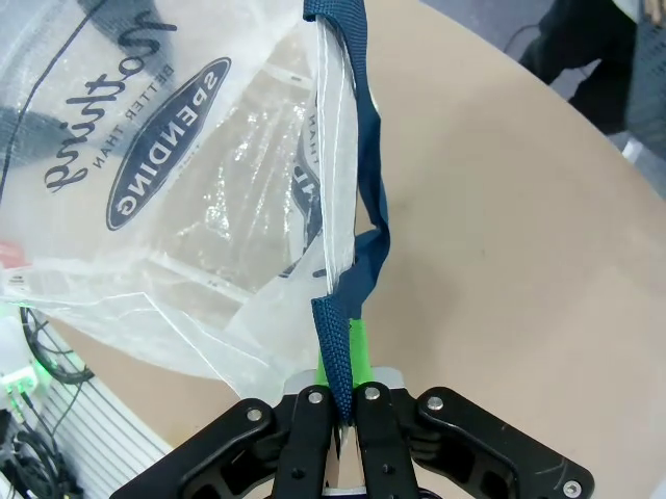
Input: Seen from the camera, which is farther off, pixel (92, 389) or pixel (595, 410)? Answer in a sentence.
Output: Of pixel (92, 389) and pixel (595, 410), the one sitting further away is pixel (92, 389).
Input: Given pixel (382, 20) and pixel (141, 381), return the one closer to the camera. Answer in a sentence.
Output: Between pixel (382, 20) and pixel (141, 381), the lens is nearest to pixel (382, 20).
Input: Distance of pixel (618, 372) from the lens, in millimeters? Answer in a sentence.
Output: By my estimate, pixel (618, 372) is 328 mm from the camera.
Input: Identify the one closer to the camera: pixel (526, 333) or pixel (41, 356). Answer in a sentence.
Output: Of pixel (41, 356) and pixel (526, 333), the one nearer the lens is pixel (526, 333).
Input: What distance separates pixel (595, 410) from pixel (618, 372), in millimeters? Answer in a sentence.
Output: Taking depth into account, pixel (595, 410) and pixel (618, 372) are 50 mm apart.
